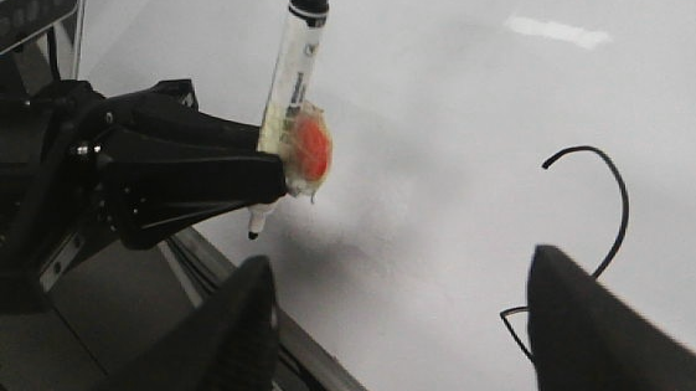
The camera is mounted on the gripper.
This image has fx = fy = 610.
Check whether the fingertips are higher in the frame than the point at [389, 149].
no
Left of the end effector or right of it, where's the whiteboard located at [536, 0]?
right
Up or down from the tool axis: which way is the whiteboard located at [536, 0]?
up
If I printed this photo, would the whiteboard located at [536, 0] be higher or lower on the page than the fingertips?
higher
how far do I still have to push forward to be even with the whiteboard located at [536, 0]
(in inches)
about 7.6 in
